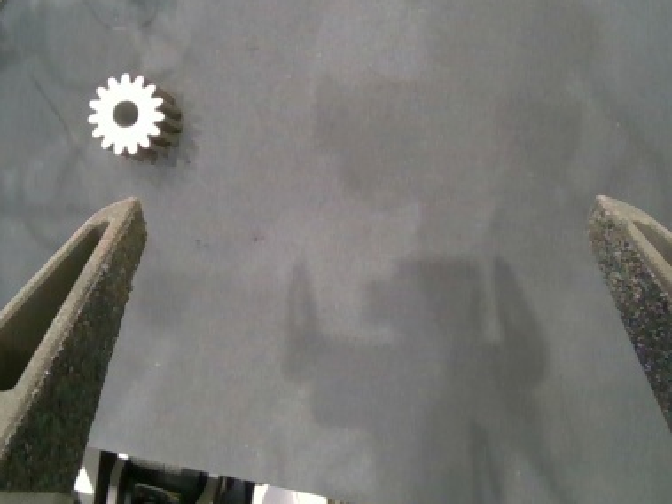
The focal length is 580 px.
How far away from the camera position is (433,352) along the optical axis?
295 mm

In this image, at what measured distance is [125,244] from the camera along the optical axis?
11.2 centimetres

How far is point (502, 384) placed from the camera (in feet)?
0.954

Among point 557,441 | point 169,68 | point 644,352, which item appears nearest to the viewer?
point 644,352

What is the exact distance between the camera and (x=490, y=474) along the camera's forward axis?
29.2 centimetres

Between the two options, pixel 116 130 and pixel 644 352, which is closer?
pixel 644 352

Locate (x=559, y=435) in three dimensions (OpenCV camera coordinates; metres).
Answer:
(0.109, 0.090, 0.287)

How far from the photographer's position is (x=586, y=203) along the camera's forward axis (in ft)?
0.936

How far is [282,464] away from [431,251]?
0.448 feet

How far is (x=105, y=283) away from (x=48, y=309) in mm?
12

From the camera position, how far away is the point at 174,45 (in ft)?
1.024

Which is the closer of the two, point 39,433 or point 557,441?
point 39,433

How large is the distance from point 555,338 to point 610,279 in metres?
0.178

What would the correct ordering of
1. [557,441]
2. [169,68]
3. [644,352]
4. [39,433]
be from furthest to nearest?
[169,68], [557,441], [644,352], [39,433]

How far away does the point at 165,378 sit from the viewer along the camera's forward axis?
314mm

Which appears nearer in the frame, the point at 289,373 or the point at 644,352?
the point at 644,352

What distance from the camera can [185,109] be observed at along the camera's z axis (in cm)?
31.2

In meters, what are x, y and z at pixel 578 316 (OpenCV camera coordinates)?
(0.118, 0.032, 0.286)

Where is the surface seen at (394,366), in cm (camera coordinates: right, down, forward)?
(3.0, 5.9, 29.8)

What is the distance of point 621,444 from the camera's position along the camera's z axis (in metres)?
0.284

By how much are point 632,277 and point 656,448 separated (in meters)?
0.216

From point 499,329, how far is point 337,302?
8.2cm

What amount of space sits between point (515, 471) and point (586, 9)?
0.230 m
